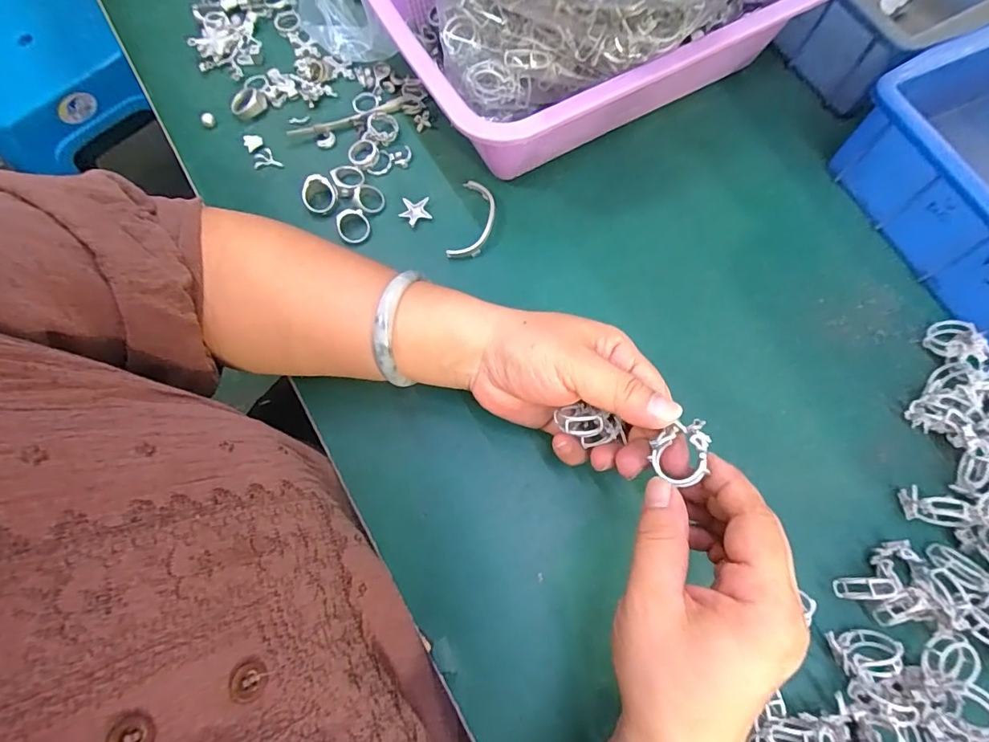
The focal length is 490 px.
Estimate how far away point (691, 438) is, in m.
0.22
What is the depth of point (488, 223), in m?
0.36
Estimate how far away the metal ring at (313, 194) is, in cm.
36.8
